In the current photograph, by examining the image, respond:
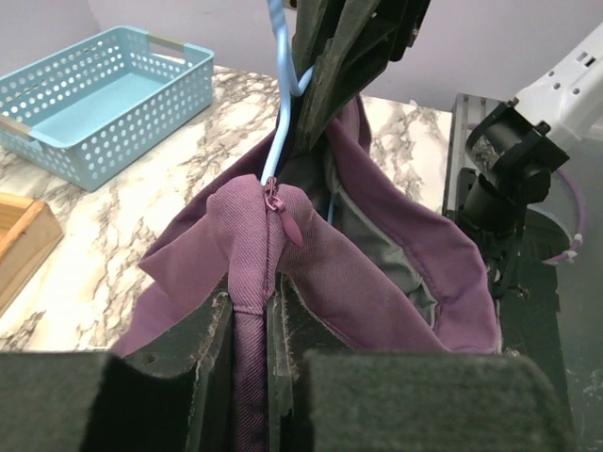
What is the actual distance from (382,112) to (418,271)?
0.491m

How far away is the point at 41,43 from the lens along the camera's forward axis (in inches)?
28.74

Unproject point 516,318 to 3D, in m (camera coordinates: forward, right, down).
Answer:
(0.436, 0.224, 0.097)

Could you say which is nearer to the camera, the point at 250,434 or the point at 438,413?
the point at 438,413

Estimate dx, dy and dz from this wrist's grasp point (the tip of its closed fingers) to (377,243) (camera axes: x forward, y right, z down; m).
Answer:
(0.106, 0.063, -0.010)

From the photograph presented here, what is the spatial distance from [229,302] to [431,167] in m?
0.550

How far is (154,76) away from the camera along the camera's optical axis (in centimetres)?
71.5

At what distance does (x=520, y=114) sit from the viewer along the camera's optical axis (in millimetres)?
424

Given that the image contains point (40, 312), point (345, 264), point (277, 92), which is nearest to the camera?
point (345, 264)

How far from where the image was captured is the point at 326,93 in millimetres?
181

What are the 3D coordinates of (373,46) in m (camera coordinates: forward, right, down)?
(0.200, 0.035, -0.087)

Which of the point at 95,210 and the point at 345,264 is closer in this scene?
the point at 345,264

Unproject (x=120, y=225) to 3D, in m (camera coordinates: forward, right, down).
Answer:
(0.485, -0.222, -0.001)

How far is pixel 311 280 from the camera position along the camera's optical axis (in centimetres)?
15.9

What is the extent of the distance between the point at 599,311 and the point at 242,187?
48.6 centimetres

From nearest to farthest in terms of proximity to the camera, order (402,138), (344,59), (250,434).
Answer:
(250,434) → (344,59) → (402,138)

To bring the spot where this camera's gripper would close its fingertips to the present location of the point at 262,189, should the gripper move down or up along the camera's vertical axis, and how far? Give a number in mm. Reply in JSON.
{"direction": "up", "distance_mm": 31}

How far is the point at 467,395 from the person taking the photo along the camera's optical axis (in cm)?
3.2

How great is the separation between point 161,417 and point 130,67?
802mm

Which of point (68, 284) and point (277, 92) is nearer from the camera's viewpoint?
point (68, 284)

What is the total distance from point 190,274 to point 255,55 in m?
0.723

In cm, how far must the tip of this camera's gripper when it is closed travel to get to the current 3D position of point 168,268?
5.4

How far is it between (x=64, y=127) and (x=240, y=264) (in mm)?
626

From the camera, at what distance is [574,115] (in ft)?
1.288

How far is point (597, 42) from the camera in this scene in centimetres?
38.5

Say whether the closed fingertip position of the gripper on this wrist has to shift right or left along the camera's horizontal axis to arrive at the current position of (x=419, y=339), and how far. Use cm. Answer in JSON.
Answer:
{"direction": "right", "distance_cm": 7.0}

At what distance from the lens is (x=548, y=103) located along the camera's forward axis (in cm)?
40.5
